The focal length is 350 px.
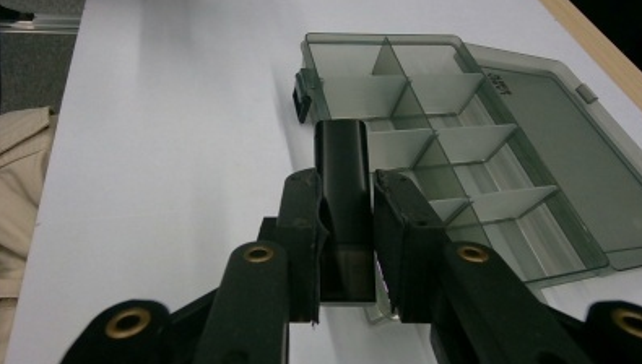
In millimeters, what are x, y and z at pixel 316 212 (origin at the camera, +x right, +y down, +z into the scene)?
(-1, 7, 78)

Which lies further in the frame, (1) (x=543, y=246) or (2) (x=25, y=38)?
(2) (x=25, y=38)

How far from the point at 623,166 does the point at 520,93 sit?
98 mm

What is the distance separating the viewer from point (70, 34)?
1171 millimetres

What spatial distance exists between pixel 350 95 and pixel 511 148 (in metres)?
0.116

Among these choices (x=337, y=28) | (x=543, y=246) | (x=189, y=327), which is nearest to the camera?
(x=189, y=327)

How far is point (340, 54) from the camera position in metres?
0.265

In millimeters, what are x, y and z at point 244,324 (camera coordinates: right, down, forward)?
(-11, 21, 52)

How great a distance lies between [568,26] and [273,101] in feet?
1.329

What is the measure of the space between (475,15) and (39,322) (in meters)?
0.455

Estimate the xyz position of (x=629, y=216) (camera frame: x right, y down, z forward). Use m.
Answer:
(0.224, 0.025, 0.258)

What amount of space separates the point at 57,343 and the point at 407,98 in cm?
24.0

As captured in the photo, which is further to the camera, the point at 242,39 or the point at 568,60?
the point at 568,60

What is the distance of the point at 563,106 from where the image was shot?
318 millimetres

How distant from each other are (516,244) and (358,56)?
0.175 meters

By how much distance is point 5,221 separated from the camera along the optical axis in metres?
0.256

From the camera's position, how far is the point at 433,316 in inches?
2.95

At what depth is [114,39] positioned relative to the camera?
27.5 centimetres

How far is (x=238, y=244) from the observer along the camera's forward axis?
202 mm

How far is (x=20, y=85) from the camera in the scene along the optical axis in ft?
3.397

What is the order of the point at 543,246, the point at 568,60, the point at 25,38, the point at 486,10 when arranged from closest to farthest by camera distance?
the point at 543,246
the point at 568,60
the point at 486,10
the point at 25,38

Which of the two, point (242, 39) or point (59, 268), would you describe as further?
point (242, 39)

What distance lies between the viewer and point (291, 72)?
0.289 meters
